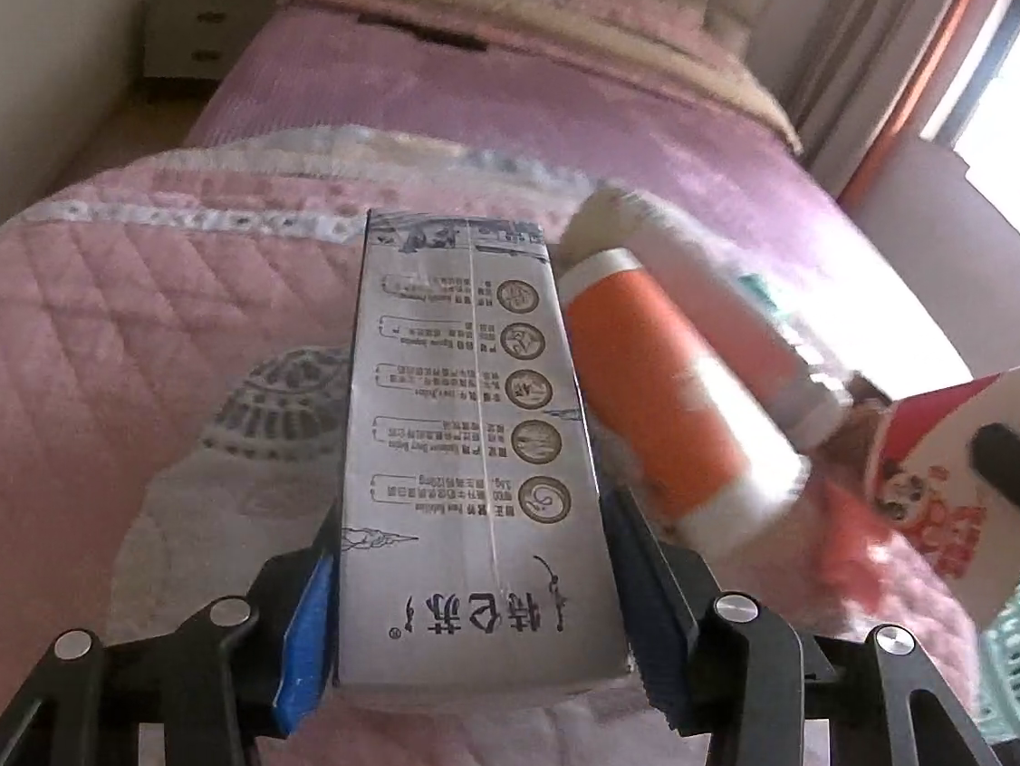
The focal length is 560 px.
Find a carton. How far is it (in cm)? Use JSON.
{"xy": [474, 481], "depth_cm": 11.0}
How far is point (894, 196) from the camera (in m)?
1.75
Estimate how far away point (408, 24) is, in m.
1.20
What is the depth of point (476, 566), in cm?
9.9
